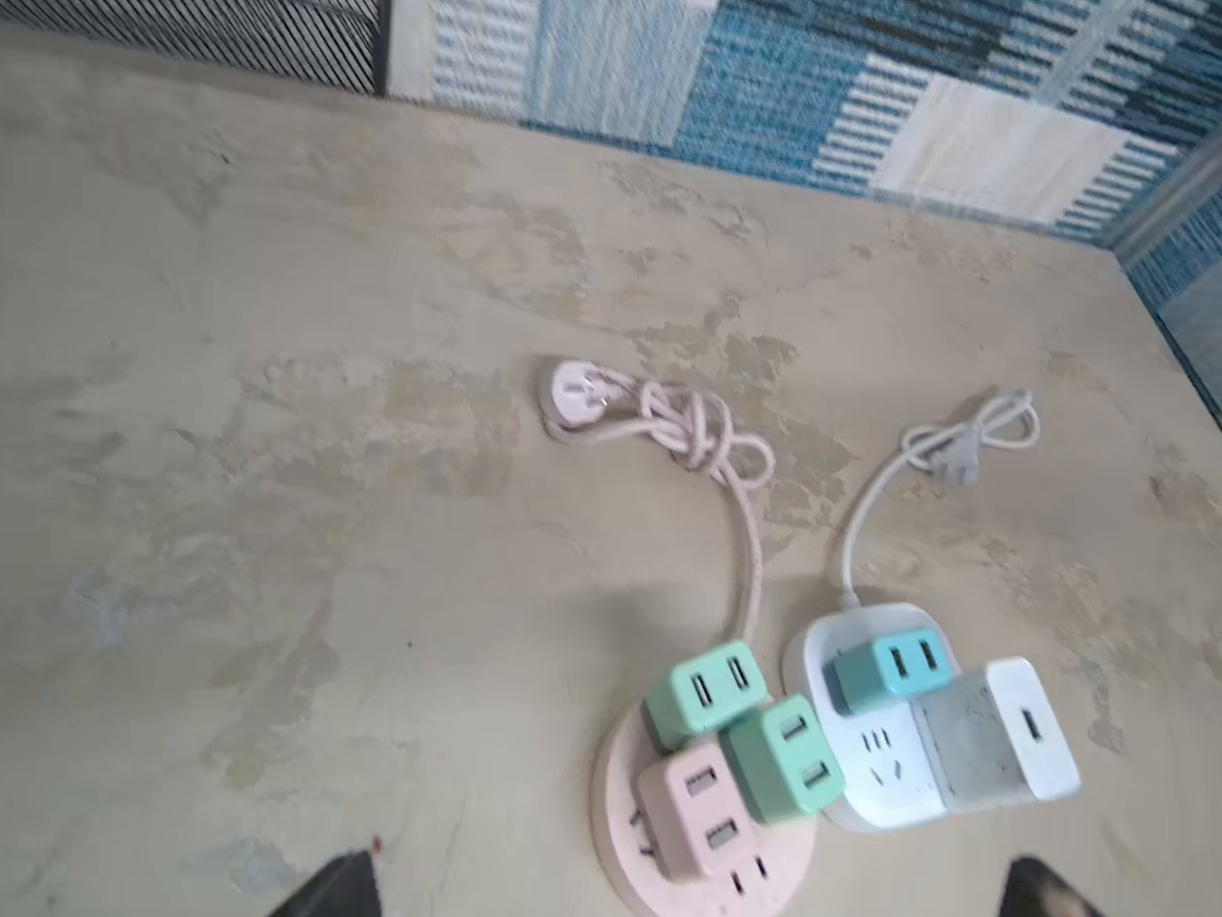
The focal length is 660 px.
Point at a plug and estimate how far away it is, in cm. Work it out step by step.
Position in the image: (709, 692)
Edge pixels: (647, 721), (759, 667)
Apparent span = sqrt((759 - 647)^2 + (721 - 667)^2) = 124 px
Physical span: about 5.3 cm
Distance from the camera = focal length * physical span / apparent span = 660 * 5.3 / 124 = 28.2 cm
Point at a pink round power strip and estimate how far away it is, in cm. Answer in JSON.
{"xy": [716, 908], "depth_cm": 26.9}
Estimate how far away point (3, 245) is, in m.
0.333
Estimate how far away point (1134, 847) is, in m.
0.383
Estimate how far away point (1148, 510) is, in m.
0.543
